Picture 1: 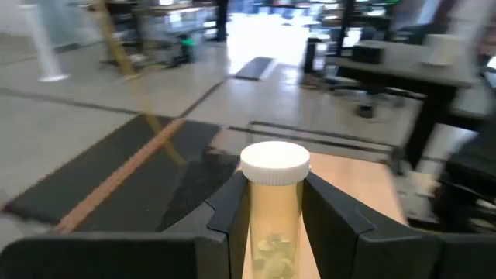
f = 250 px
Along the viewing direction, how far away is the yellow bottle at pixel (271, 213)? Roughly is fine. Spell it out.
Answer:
Nine centimetres
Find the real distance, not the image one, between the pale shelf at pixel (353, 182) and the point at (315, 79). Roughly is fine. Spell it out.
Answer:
Three hundred seventy-three centimetres
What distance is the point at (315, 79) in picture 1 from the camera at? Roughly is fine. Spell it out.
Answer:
Three hundred seventy-nine centimetres
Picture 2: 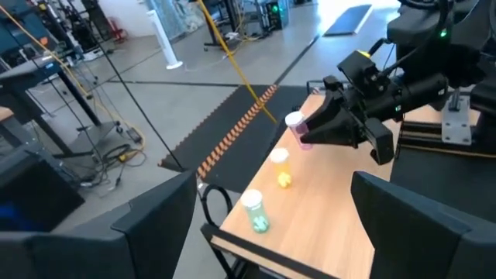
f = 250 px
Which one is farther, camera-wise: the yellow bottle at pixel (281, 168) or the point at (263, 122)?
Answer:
The point at (263, 122)
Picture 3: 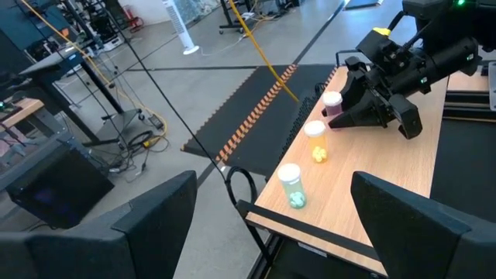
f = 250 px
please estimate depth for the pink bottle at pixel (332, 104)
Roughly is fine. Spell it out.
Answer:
Thirty-seven centimetres
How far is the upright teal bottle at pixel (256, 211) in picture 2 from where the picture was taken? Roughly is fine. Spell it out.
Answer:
Thirty-one centimetres
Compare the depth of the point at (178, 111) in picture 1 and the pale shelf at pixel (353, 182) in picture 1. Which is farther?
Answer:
The point at (178, 111) in picture 1
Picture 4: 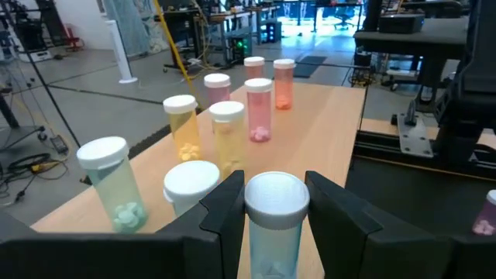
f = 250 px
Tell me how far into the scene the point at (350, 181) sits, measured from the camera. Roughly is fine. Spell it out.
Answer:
Forty-three centimetres
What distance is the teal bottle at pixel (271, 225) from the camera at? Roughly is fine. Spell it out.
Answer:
Nine centimetres
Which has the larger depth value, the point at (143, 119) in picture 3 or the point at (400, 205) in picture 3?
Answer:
The point at (143, 119) in picture 3
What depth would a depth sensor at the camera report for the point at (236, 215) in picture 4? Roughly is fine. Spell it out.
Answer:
Eight centimetres
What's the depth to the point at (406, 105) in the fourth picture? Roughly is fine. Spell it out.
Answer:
Two hundred seventy-eight centimetres
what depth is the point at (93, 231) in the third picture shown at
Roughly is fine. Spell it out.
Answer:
Six centimetres
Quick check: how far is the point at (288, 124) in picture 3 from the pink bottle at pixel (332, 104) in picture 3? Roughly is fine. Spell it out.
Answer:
One hundred sixty-nine centimetres
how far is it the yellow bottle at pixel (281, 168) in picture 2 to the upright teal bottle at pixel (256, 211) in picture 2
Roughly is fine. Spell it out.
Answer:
Eight centimetres
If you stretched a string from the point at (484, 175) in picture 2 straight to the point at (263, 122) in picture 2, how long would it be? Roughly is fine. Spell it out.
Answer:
One hundred ninety-three centimetres
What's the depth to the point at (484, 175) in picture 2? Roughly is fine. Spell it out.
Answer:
Forty-eight centimetres
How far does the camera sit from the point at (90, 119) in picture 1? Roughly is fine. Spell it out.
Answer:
Two hundred forty-five centimetres
